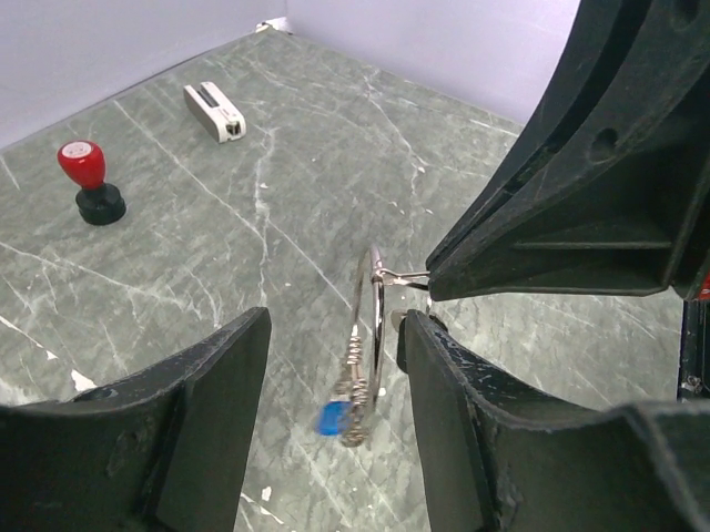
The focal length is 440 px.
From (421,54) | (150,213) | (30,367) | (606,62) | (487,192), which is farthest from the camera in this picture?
(421,54)

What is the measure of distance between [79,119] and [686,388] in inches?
27.87

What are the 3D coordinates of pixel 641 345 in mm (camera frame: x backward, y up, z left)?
(-406, -72, -272)

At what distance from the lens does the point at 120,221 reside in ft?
1.41

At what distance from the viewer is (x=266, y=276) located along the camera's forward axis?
407 mm

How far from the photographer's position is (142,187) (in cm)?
46.2

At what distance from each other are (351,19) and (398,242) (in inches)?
19.21

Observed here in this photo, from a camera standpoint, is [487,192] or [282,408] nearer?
[487,192]

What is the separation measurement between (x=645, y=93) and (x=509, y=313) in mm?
331

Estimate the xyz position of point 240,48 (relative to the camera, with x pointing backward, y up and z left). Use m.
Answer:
(-0.688, 0.353, 0.182)

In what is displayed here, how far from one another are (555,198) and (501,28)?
0.61 m

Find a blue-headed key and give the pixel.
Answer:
(330, 419)

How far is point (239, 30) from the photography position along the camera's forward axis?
0.72m

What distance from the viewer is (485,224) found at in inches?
5.76

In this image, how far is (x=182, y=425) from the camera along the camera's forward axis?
0.08 meters

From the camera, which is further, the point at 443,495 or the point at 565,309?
the point at 565,309

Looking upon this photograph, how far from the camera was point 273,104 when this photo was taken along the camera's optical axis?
59.4 centimetres

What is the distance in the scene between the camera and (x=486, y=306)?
414 mm
